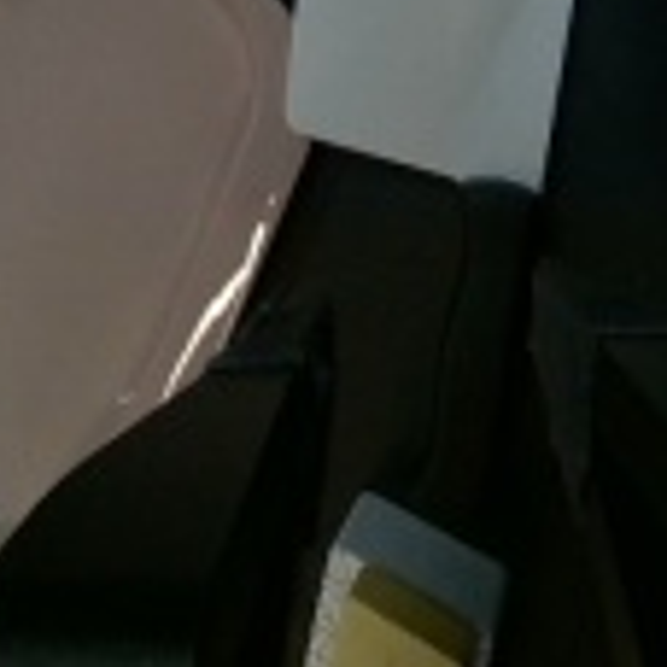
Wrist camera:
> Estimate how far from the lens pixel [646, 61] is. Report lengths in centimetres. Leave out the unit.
17.1
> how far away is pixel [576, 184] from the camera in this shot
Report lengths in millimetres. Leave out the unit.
181
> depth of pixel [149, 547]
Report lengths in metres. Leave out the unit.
0.082
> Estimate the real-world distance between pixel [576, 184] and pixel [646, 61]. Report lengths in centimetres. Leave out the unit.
2.3
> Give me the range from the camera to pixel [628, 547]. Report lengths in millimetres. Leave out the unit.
118
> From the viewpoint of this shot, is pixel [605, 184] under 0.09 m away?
no
